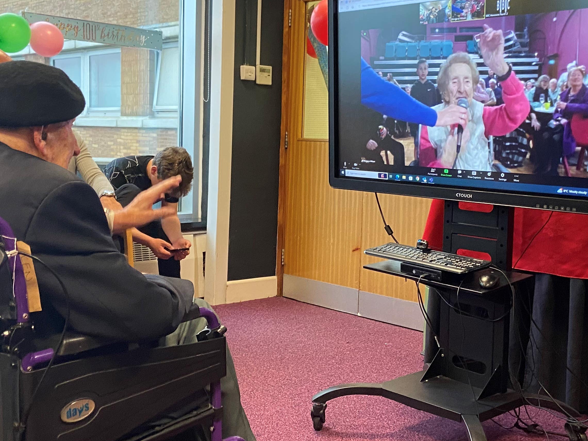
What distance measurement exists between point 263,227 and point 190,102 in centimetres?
93

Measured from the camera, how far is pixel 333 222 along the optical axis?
4.76 meters

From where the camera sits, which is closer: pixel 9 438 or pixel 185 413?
pixel 9 438

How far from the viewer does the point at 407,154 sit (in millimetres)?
2691

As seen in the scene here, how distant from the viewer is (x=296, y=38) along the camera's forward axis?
16.2 ft

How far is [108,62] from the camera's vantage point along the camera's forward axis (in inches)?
182

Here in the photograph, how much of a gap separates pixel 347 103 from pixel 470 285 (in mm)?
839

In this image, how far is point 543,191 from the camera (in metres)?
2.36

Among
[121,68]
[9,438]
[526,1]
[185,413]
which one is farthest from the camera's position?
[121,68]

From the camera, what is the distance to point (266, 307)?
189 inches

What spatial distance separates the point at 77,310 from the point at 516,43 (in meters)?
1.64

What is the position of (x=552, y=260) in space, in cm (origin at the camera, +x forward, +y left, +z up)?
(279, -94, -15)

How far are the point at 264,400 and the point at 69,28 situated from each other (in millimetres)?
2513

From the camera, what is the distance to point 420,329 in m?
4.22

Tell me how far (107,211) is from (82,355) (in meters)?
0.83

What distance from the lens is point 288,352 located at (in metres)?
3.77

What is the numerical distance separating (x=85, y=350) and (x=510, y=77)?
162 centimetres

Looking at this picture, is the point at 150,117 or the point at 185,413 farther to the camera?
the point at 150,117

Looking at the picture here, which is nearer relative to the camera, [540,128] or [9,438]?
[9,438]

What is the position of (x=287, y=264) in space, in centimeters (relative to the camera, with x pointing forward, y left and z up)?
(509, 4, -30)

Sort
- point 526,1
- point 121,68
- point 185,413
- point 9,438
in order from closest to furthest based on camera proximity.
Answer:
point 9,438 < point 185,413 < point 526,1 < point 121,68

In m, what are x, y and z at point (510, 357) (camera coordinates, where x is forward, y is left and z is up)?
(3.04, -0.87, -0.55)

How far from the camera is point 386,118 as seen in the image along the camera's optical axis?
273 centimetres
